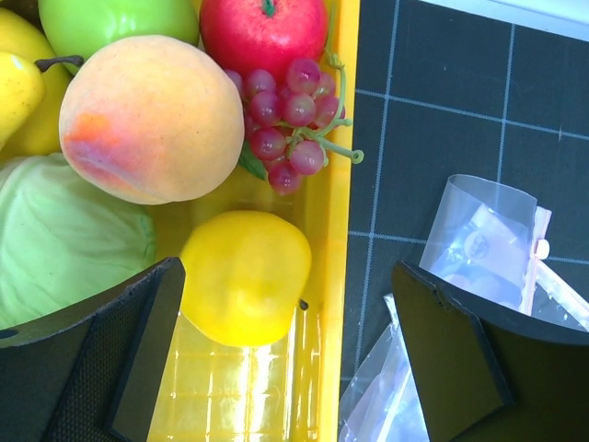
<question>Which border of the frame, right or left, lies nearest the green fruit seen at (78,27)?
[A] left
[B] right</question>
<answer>A</answer>
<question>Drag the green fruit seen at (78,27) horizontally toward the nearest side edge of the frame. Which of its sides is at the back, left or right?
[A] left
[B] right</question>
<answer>B</answer>
